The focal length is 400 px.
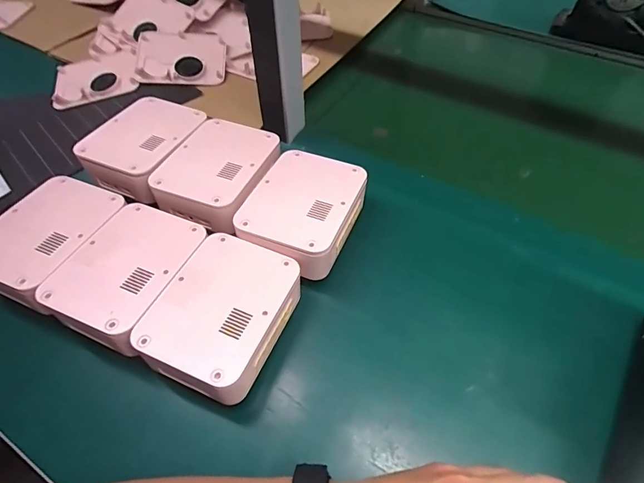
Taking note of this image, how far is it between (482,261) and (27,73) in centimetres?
86.8

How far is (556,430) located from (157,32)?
0.733 m

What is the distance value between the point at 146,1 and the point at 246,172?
0.412 m

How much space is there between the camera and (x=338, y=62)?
61.6 centimetres

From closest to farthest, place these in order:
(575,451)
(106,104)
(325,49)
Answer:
(575,451) → (106,104) → (325,49)

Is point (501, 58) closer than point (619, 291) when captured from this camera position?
No

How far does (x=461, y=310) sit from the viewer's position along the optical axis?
461mm

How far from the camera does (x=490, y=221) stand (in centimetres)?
46.7

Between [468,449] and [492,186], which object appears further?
[492,186]

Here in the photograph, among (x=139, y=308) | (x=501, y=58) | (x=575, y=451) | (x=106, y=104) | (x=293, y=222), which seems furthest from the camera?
(x=501, y=58)

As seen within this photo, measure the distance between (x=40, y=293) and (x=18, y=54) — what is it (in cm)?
64.7

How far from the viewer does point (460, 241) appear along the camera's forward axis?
464 mm

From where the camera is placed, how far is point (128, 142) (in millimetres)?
435

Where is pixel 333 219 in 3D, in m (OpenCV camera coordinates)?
(0.011, -0.021, 0.372)

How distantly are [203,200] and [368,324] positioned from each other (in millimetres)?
219

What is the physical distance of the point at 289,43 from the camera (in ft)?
1.348

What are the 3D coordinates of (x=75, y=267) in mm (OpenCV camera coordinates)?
(-217, 23, 350)

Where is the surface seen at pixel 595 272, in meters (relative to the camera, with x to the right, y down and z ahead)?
(0.300, 0.034, 0.434)

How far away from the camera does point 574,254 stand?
17.48 inches

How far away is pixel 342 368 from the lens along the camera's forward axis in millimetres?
425

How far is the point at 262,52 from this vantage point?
0.417 m

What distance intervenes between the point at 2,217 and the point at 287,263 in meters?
0.287

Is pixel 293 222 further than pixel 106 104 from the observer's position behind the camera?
No
